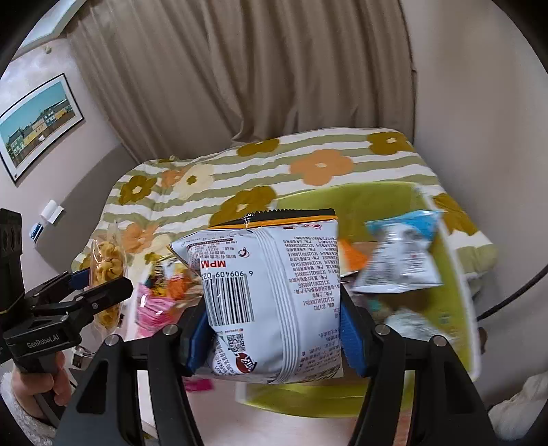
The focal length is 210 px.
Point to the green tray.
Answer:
(455, 274)

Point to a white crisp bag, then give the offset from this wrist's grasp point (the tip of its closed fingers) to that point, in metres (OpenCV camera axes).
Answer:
(270,295), offset (-0.003, -0.011, -0.042)

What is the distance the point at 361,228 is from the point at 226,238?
325 millimetres

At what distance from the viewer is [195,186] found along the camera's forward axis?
1.09 m

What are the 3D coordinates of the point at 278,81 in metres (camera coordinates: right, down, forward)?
(0.025, -0.915, 1.022)

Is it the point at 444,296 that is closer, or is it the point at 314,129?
the point at 444,296

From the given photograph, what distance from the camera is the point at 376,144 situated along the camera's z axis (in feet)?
3.00

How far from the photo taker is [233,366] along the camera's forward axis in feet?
0.25

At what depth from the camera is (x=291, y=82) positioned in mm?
1047

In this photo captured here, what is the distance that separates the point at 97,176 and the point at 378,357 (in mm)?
1716

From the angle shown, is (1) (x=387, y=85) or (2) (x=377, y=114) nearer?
(1) (x=387, y=85)

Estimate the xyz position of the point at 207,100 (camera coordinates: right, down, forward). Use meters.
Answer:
(-0.446, -0.893, 1.150)

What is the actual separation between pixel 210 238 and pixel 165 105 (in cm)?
162.4

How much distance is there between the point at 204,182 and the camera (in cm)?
108.6

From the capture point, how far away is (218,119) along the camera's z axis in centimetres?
126.7

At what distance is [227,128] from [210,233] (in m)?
1.46

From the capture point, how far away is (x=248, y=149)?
1185 millimetres

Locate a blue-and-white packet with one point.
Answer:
(401,261)

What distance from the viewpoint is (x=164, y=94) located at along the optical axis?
1.10 meters

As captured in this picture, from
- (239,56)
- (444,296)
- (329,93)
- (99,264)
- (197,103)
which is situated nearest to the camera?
(99,264)
